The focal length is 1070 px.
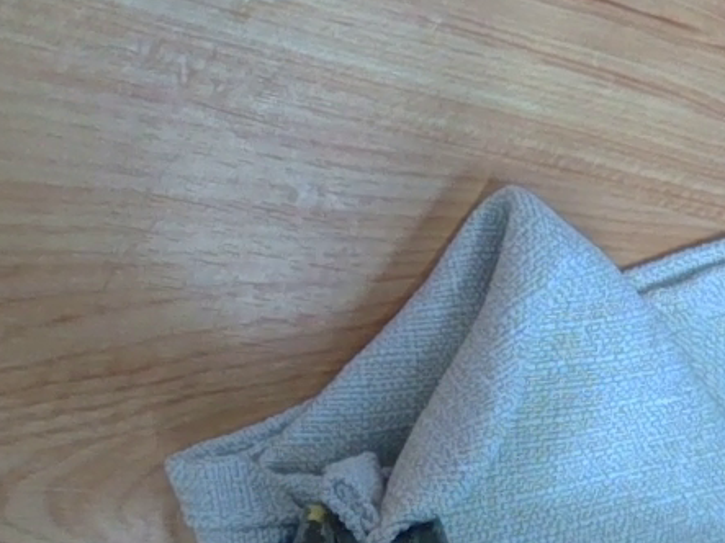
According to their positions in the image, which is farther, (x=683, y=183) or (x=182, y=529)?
(x=683, y=183)

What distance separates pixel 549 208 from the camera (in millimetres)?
162

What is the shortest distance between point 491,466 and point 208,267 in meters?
0.052

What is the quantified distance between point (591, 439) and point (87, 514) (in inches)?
3.08

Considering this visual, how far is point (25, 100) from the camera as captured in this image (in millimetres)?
129

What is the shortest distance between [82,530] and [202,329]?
0.033 m

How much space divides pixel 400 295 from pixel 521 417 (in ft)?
0.086

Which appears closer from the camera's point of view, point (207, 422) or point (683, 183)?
point (207, 422)

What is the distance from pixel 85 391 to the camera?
0.142m

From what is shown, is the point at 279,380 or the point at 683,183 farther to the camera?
the point at 683,183

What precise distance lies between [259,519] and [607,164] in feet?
0.250

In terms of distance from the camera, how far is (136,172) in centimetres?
13.7

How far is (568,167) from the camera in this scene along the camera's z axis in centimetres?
16.5

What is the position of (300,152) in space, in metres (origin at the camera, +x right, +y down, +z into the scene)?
(-0.008, -0.015, 0.146)

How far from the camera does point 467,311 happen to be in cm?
15.8

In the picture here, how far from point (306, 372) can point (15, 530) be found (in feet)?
0.151

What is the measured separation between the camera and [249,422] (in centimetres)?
15.4

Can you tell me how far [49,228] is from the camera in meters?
0.134

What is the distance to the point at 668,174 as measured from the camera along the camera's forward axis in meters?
0.173

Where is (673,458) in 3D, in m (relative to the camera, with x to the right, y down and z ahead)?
(0.052, 0.031, 0.174)

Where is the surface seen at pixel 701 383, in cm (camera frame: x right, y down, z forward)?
(5.8, 1.9, 18.1)
